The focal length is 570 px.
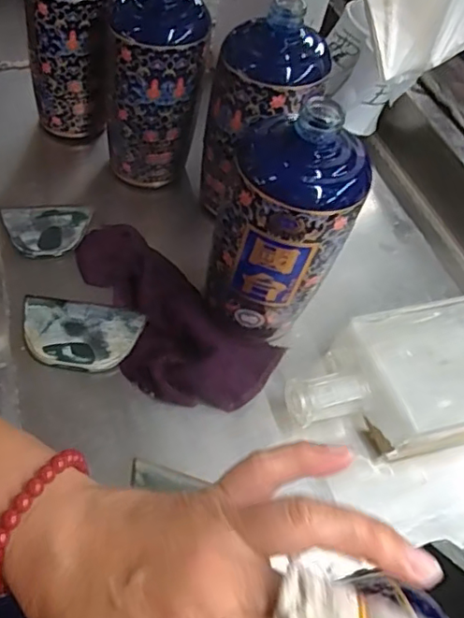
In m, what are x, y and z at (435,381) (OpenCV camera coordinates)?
(0.128, 0.044, 0.415)

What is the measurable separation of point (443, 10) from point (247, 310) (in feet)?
0.798

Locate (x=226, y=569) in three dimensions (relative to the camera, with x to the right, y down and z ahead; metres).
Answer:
(-0.005, 0.089, 0.212)

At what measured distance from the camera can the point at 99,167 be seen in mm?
546

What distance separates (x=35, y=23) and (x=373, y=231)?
1.147 ft

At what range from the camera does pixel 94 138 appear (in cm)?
55.7

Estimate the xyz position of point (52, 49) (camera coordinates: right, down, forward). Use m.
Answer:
(-0.158, -0.231, 0.458)

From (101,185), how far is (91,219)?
0.059 m

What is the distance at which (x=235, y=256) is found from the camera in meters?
0.382

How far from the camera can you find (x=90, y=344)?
415 mm

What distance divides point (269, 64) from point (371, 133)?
265 mm

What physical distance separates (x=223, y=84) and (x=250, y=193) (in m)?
0.126

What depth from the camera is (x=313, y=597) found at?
207 mm

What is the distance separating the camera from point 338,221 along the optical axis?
1.127 feet

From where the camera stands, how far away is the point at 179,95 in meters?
0.443

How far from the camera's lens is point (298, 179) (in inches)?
13.32

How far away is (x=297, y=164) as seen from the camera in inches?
13.30

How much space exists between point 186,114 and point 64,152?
0.529 feet
